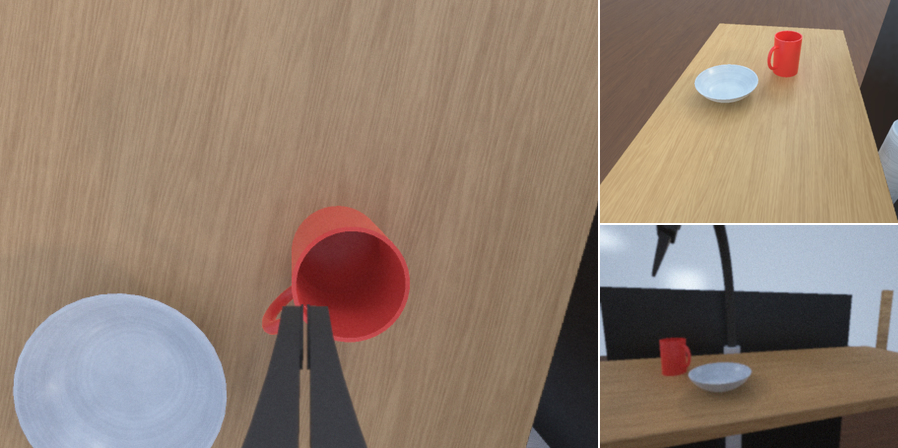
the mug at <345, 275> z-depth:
48 centimeters
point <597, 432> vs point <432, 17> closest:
Point <432, 17>
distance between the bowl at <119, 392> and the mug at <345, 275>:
22 centimeters
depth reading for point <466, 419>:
51 centimeters
